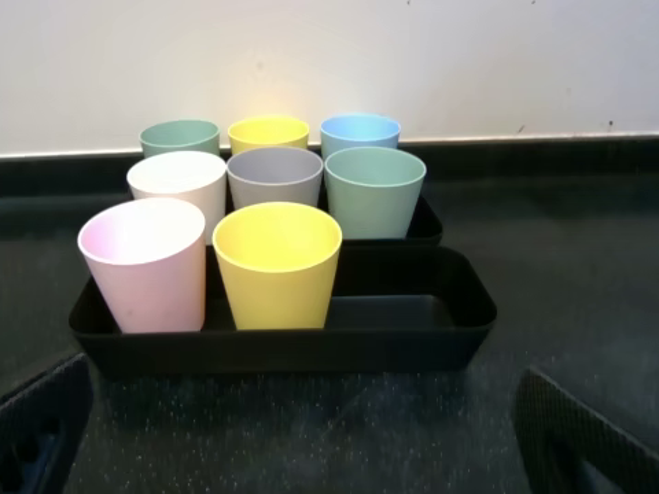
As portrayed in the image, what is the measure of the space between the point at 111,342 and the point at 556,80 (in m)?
0.489

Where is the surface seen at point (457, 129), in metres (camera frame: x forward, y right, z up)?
(0.502, 0.138, 0.128)

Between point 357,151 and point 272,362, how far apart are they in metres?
0.181

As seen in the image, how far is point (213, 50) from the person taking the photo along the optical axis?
0.422 metres

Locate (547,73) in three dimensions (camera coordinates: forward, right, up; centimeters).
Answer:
(48.2, 22.1, 17.8)

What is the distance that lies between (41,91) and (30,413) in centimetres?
46.9

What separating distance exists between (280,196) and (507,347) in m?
0.190

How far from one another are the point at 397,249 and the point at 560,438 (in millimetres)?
253

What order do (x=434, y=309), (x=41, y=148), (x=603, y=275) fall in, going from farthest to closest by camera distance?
(x=41, y=148), (x=603, y=275), (x=434, y=309)

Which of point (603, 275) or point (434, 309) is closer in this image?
point (434, 309)

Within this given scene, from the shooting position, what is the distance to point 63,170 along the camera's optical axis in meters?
0.465

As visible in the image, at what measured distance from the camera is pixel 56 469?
0.085m

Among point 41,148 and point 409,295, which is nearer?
point 409,295

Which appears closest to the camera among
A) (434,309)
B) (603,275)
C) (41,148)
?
(434,309)

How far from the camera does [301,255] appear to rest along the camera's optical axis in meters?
0.290

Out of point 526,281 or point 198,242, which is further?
point 526,281

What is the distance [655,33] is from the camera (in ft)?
1.578

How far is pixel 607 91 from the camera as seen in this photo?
19.82 inches

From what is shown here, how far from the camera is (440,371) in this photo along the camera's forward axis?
0.971 ft

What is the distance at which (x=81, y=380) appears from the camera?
0.097 metres

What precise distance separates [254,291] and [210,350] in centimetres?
5.3

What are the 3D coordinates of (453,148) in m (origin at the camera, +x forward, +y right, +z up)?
(0.508, 0.135, 0.108)

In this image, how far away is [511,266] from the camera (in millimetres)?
402
